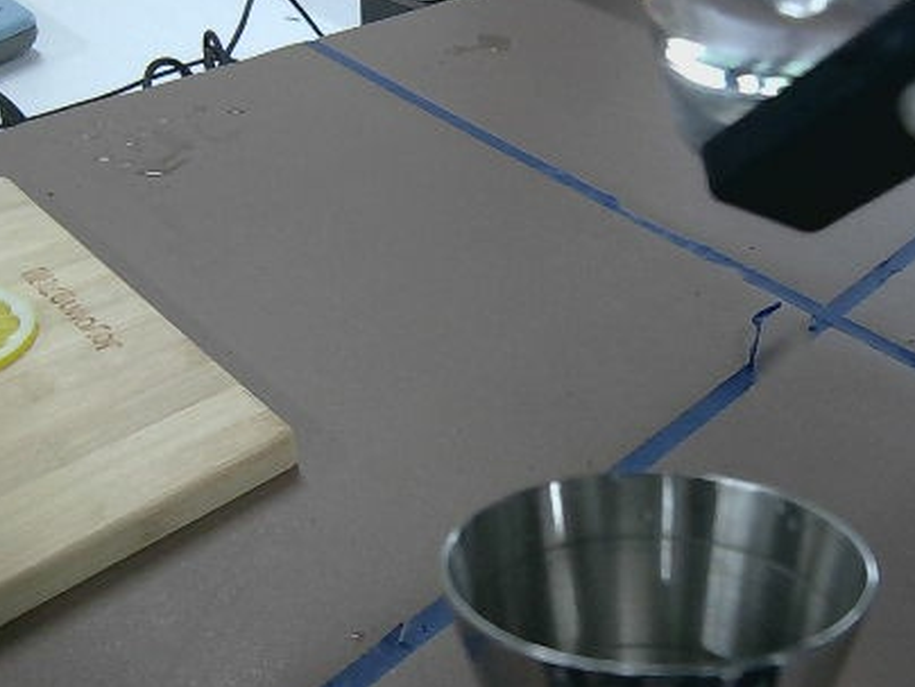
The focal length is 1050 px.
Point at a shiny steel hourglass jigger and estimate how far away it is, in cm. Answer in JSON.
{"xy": [657, 647], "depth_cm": 14.9}
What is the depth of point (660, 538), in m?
0.15
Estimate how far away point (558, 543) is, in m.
0.14
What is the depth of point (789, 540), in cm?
13.9
